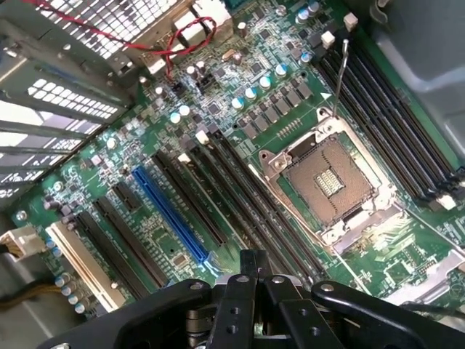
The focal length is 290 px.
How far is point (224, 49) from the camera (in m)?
0.225
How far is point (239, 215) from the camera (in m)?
0.230
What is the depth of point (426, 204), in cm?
20.8
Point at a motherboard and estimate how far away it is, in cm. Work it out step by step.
Position in the image: (233, 156)
Edge pixels: (67, 161), (451, 150)
Size in pixels = √((451 - 67)² + (161 - 150)²) = 384 px
Actual size ≈ 30.8 cm
Distance from the camera = focal length · actual size / size in pixels = 290 · 30.8 / 384 = 23.3 cm
